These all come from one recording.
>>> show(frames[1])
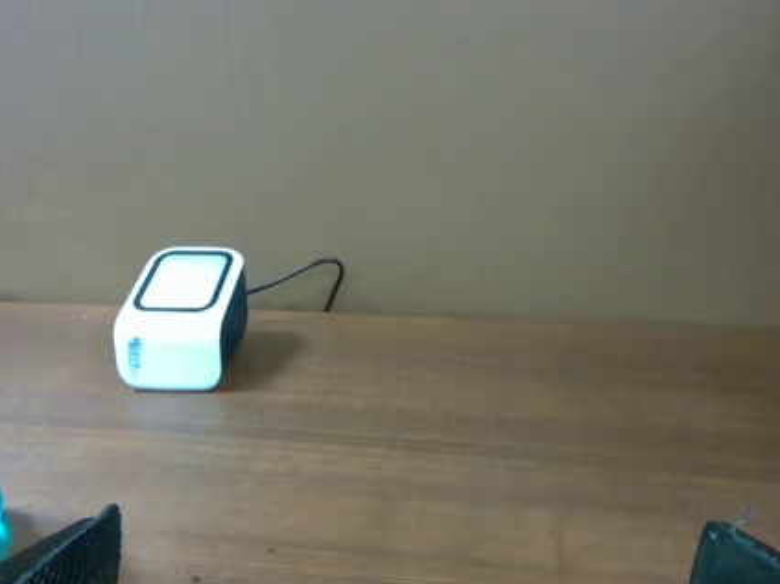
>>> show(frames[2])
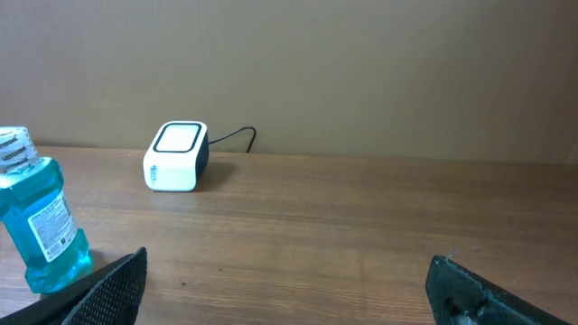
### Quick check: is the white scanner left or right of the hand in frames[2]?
left

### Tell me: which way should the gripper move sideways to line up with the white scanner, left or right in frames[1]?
left

